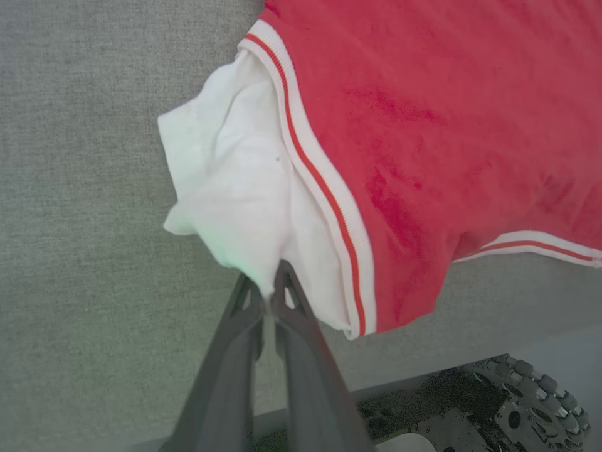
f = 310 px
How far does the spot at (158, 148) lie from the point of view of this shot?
Its depth is about 154 mm.
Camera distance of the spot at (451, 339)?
About 204 mm.
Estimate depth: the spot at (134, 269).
It's 150 mm away.
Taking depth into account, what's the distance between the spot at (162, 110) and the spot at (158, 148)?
Just about 21 mm.
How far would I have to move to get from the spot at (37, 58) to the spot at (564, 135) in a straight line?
Estimated: 322 mm.
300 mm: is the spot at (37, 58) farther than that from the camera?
no
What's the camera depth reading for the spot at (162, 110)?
154 mm from the camera.
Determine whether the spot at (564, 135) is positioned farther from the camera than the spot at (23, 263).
yes
